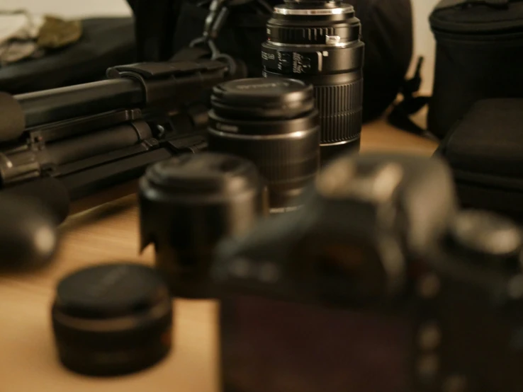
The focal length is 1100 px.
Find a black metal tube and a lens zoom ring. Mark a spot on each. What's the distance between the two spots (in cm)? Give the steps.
Black metal tube: at (79, 100), depth ≈ 75.8 cm
Lens zoom ring: at (274, 155), depth ≈ 69.6 cm
Gap across the image ≈ 13.9 cm
Depth gap = 75.8 − 69.6 = 6.2 cm
Total distance = √(gap across the image² + depth gap²) = √(13.9² + 6.2²) = 15.2 cm
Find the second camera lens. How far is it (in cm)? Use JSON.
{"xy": [269, 131], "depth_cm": 69.0}
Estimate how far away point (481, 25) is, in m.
0.92
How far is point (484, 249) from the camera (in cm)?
50.7
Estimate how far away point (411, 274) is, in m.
0.50
